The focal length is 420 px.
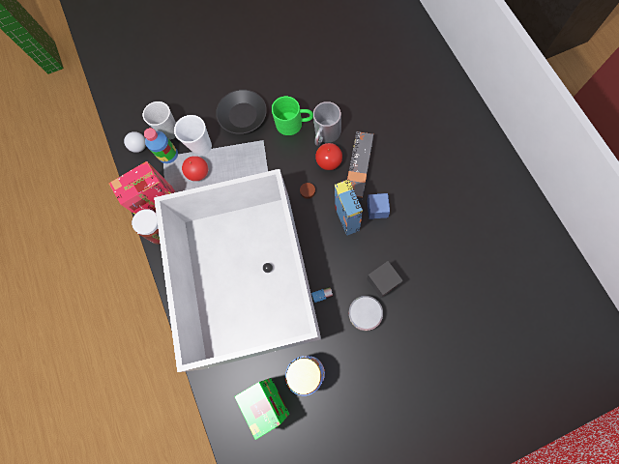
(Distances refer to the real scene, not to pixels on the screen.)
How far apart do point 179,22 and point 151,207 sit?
0.652m

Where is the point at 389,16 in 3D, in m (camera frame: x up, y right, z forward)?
(0.680, 0.253, 1.318)

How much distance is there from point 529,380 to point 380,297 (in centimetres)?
41.0

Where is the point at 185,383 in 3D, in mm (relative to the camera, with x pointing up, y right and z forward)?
(-588, -479, 1669)

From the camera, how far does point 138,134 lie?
1.205 metres

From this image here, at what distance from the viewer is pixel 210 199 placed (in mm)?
1062

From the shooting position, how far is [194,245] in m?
1.148

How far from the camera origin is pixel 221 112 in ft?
4.077

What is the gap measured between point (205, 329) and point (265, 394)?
278 millimetres

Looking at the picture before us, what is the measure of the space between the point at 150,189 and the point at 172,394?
0.966 m

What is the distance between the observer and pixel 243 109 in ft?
4.119

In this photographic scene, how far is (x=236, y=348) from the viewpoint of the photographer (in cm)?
106.4

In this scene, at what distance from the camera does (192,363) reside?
0.899m

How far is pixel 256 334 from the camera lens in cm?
106.9

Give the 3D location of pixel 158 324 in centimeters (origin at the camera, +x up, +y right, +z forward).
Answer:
(-37.3, -60.7, 174.1)

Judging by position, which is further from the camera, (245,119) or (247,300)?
(245,119)

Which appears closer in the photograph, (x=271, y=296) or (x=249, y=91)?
(x=271, y=296)

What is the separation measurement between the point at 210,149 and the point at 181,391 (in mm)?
982

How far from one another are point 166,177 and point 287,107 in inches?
15.55

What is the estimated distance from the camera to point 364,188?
112.6 cm
